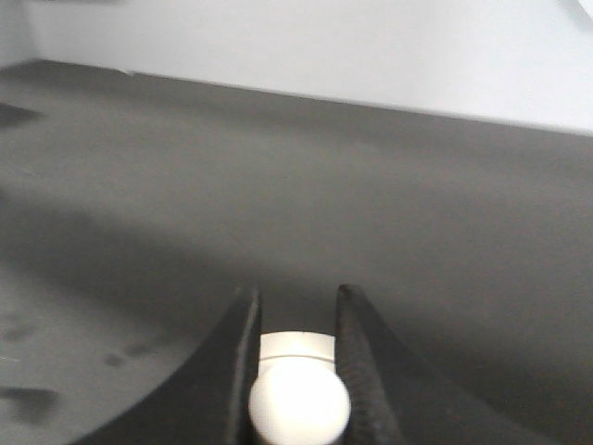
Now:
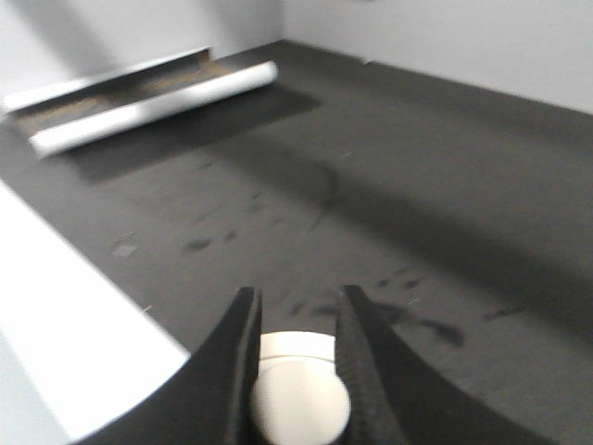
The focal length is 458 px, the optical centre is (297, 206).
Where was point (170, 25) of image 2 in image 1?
out of view
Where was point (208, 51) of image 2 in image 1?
out of view
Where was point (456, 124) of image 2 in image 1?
[208, 126]
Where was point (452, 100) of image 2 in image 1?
[216, 104]
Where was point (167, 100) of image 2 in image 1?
out of view
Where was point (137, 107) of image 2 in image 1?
out of view
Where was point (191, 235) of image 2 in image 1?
out of view
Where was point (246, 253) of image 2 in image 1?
out of view
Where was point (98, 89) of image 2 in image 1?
out of view
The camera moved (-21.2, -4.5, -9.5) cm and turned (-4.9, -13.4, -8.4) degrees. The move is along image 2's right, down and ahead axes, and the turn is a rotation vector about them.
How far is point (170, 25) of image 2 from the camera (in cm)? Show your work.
Match in image 1: out of view, so can't triangulate
Depth by eye ≈ 88.2 cm
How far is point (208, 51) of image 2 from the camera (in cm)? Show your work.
Match in image 1: out of view, so can't triangulate
Depth by eye ≈ 93.1 cm
